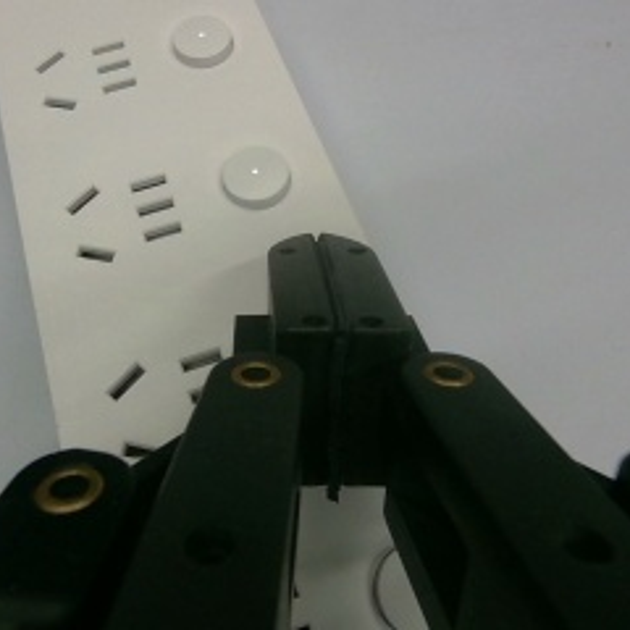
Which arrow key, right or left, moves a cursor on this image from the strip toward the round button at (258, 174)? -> right
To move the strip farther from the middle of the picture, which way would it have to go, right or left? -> left
